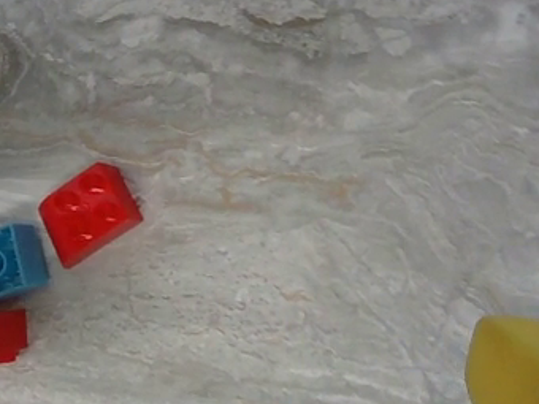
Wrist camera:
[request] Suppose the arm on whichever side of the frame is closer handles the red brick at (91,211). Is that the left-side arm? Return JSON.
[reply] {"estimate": "yes"}
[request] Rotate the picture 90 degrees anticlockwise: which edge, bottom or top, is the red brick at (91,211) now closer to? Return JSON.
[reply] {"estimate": "bottom"}
